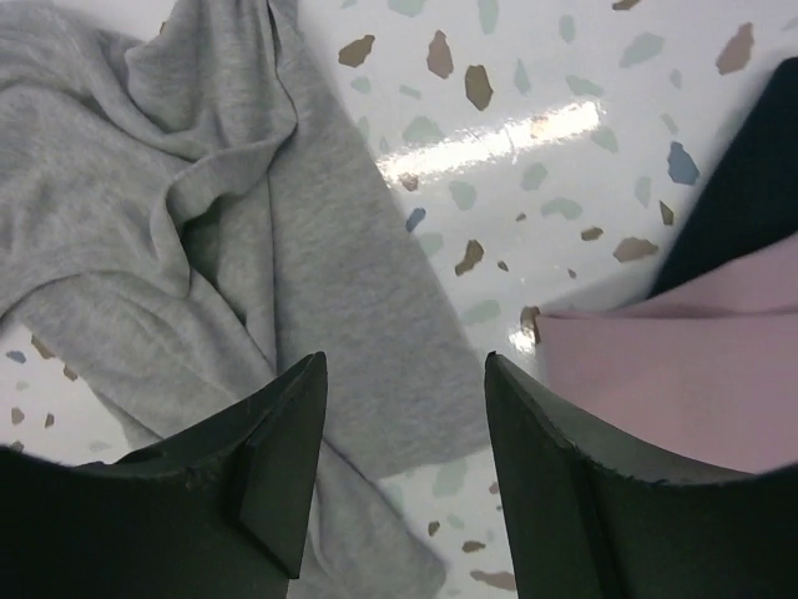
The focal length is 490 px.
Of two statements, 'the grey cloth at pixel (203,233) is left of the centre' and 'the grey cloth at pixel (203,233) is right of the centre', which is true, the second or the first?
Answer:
the first
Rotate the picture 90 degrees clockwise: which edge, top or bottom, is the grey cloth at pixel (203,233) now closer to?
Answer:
top
